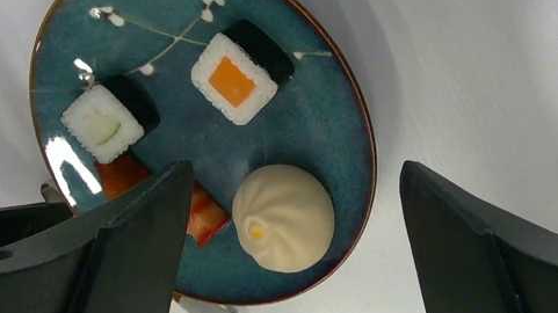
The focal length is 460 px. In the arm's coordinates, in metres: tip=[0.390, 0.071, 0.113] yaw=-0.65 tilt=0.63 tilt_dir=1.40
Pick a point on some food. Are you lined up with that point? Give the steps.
Food: at (281, 211)
Where the gripper would land if lowered vertically: (348, 105)
Gap right in the picture: about -0.030 m
Gap up in the picture: about -0.053 m
Picture right, in the arm's axes = (cos(yaw), sin(yaw)) = (cos(-0.65), sin(-0.65)) = (0.796, -0.605)
Picture up, in the arm's axes = (-sin(yaw), cos(yaw)) = (0.605, 0.796)
Move = gap right * picture right + gap up * picture up = -0.030 * (0.796, -0.605) + (-0.053) * (0.605, 0.796) = (-0.056, -0.024) m
Target = tip + move = (0.390, 0.071) + (-0.056, -0.024) = (0.334, 0.047) m
Distance to move = sqrt((-0.056)^2 + (-0.024)^2) = 0.061 m
Lined up (within 0.02 m)? 0.061 >= 0.02, so no
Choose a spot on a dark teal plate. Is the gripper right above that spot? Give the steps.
Dark teal plate: at (312, 128)
Where the gripper would land if lowered vertically: (348, 105)
Gap right in the picture: about -0.022 m
Gap up in the picture: about -0.018 m
Picture right, in the arm's axes = (cos(yaw), sin(yaw)) = (cos(-0.65), sin(-0.65)) = (0.796, -0.605)
Picture up, in the arm's axes = (-sin(yaw), cos(yaw)) = (0.605, 0.796)
Move = gap right * picture right + gap up * picture up = -0.022 * (0.796, -0.605) + (-0.018) * (0.605, 0.796) = (-0.028, -0.001) m
Target = tip + move = (0.390, 0.071) + (-0.028, -0.001) = (0.362, 0.070) m
Distance to move = sqrt((-0.028)^2 + (-0.001)^2) = 0.028 m
Lined up (within 0.02 m)? 0.028 >= 0.02, so no
